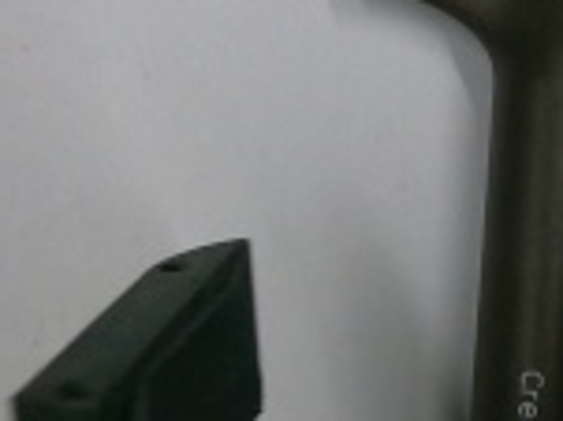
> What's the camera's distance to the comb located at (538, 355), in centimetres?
11.1
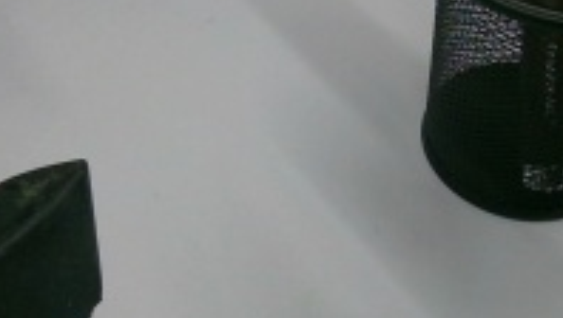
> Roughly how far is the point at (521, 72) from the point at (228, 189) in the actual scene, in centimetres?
12.6
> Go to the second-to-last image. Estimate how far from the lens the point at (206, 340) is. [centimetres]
8.5
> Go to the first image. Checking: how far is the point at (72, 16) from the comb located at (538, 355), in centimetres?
9.5
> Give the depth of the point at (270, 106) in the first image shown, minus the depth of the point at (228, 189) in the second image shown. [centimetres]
-11.5
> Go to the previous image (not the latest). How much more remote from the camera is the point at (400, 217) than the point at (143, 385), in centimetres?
6.4
